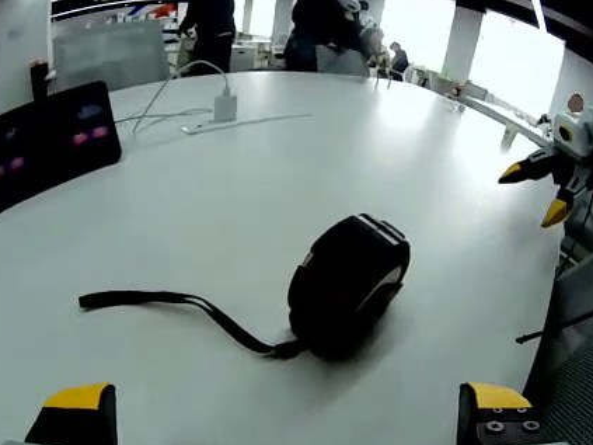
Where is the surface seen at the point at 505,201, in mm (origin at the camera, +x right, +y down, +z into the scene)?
(417, -53, 488)

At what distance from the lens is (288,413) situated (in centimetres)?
16.0

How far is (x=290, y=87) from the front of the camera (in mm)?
970

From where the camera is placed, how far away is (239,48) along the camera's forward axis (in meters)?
3.350

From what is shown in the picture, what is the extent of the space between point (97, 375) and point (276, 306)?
0.500 ft

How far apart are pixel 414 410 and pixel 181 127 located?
582 millimetres

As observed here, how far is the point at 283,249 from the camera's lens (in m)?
0.286

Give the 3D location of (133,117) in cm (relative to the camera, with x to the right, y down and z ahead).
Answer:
(-37.3, -25.2, 58.5)

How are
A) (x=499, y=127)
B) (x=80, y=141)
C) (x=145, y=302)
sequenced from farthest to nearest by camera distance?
(x=499, y=127)
(x=80, y=141)
(x=145, y=302)

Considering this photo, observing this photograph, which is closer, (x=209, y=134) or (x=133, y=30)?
(x=209, y=134)

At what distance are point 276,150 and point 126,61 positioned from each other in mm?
907

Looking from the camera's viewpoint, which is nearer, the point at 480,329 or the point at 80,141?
the point at 480,329

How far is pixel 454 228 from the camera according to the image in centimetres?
36.5

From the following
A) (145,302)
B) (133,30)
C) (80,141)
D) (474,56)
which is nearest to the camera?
(145,302)

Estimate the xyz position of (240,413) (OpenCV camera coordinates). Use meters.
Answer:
(-0.036, 0.118, 0.155)

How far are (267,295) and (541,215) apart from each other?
61.6cm

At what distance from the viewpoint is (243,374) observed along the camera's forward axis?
0.178m

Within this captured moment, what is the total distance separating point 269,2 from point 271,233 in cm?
689.4

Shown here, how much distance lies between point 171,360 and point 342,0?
1.687m

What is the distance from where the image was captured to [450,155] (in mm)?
636

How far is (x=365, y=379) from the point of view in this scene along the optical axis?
0.611 feet

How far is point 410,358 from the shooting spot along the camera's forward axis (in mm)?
203

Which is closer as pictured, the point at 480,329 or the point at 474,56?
the point at 480,329
